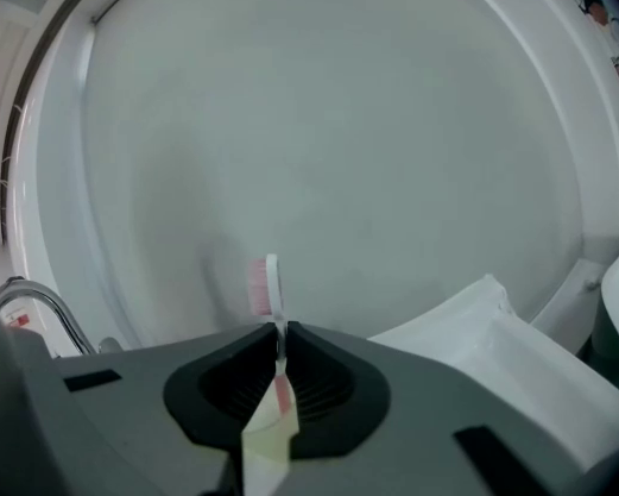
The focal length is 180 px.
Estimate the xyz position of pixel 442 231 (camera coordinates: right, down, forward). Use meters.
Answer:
(0.233, -0.026, 0.280)

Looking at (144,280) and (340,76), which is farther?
(144,280)

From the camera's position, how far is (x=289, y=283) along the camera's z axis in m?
0.304

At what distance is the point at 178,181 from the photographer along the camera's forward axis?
0.896ft

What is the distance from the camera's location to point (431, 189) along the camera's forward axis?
0.267 m

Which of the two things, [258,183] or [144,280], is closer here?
[258,183]

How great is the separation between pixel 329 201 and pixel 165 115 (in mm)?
384

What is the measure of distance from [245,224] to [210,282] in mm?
137

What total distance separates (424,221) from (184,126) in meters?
0.472

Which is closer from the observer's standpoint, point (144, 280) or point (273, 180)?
point (273, 180)

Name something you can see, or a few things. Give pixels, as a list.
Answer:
- toothbrush (266, 282)

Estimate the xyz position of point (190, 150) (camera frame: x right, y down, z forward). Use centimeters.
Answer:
(-21.8, -18.1, 26.1)

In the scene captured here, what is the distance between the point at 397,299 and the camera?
304 mm

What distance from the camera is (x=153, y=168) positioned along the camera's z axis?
268 millimetres

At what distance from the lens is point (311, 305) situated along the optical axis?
31.0 centimetres

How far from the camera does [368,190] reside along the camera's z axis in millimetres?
271

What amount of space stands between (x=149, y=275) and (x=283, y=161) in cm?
39.0

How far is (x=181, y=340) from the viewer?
1.129ft
